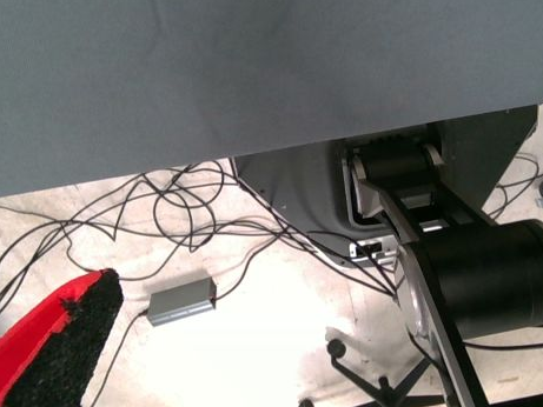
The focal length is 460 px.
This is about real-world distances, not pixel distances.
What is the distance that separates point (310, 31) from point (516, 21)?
3.74 inches

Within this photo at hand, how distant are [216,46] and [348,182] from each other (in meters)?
0.736

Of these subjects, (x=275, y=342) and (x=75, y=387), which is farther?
(x=275, y=342)

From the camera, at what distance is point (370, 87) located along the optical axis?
213mm

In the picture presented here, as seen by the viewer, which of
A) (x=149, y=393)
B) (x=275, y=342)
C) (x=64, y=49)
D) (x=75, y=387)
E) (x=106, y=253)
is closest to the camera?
(x=75, y=387)

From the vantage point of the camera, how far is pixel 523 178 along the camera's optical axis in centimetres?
130.6

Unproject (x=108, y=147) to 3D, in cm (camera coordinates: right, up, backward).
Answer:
(-7.7, 2.7, -22.4)

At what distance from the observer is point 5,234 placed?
4.498 feet

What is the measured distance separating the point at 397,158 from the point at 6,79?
75.8cm

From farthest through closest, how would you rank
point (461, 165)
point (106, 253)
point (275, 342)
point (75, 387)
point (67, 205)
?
point (275, 342), point (106, 253), point (67, 205), point (461, 165), point (75, 387)

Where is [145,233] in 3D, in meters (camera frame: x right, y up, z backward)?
(-0.373, -0.088, -1.400)

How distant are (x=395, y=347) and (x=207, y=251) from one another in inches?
33.95

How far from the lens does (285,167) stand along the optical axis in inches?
36.35

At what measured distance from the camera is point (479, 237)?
0.516 meters

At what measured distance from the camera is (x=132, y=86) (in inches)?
8.14

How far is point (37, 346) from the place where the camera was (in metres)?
0.074

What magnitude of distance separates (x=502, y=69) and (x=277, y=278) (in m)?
1.357

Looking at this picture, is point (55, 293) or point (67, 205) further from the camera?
point (67, 205)

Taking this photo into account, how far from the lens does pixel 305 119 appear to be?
0.723 ft

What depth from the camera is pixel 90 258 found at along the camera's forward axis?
4.733ft

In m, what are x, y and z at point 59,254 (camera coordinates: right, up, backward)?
(-0.633, -0.152, -1.423)

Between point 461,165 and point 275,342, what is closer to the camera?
point 461,165
